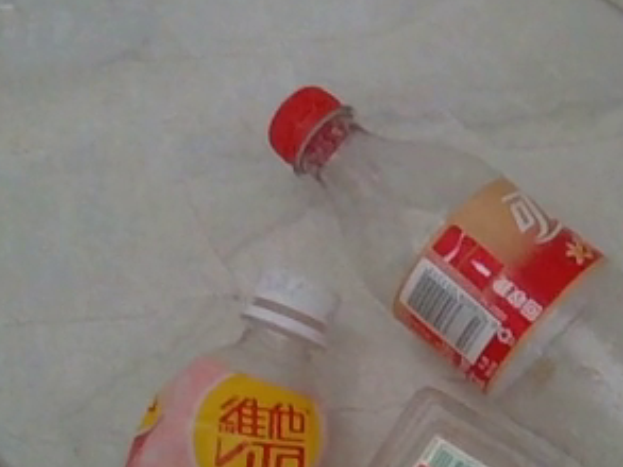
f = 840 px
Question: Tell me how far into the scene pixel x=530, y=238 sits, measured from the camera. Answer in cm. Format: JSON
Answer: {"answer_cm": 26.3}

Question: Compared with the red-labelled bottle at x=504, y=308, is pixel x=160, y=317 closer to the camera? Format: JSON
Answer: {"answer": false}

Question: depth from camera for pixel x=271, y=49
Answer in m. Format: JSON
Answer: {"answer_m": 0.379}

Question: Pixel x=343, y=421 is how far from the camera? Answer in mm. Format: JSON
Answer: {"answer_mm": 314}

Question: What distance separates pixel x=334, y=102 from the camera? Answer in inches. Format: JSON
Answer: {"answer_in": 12.4}

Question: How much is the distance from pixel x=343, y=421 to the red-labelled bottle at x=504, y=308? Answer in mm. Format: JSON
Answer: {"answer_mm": 90}

